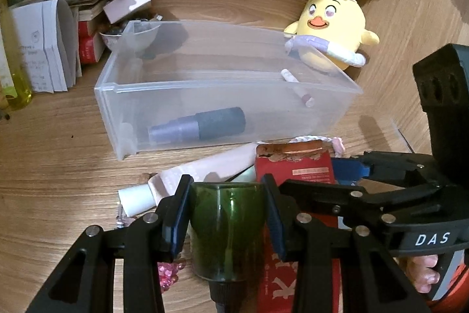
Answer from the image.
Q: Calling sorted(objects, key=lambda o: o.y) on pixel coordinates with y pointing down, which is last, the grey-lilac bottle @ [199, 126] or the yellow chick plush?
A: The grey-lilac bottle.
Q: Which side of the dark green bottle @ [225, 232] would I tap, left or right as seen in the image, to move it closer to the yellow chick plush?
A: Left.
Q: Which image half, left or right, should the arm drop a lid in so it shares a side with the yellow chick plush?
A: Right.
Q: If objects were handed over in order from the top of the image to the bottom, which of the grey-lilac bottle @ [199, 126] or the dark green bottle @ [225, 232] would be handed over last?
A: The dark green bottle.
